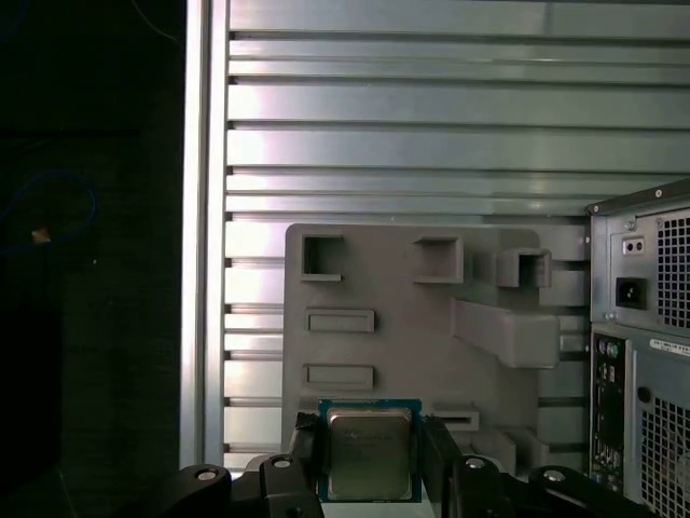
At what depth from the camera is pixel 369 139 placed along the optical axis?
0.372m

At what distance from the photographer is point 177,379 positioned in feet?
3.977

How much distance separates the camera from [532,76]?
14.75 inches

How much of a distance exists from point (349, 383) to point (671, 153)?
13.72 inches

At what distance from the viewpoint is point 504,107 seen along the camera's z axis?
0.374 meters

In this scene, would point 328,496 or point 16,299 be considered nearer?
point 328,496

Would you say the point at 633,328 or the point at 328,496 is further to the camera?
the point at 633,328

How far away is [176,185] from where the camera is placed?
48.17 inches

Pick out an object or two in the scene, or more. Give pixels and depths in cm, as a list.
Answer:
- grey parts tray (410,323): 36.1 cm
- cpu (369,453): 14.7 cm

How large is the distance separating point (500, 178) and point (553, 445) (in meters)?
0.238

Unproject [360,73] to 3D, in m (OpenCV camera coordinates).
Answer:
(0.013, -0.167, 0.373)

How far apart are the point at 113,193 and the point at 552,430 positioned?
1.257 m

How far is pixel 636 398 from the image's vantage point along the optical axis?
0.993 ft

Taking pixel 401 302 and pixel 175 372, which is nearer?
pixel 401 302

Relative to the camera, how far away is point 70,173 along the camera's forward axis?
48.23 inches

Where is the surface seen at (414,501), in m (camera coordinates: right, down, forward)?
(0.024, 0.084, 0.150)

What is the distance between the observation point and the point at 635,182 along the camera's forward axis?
1.230 ft

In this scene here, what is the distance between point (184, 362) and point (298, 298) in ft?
0.370
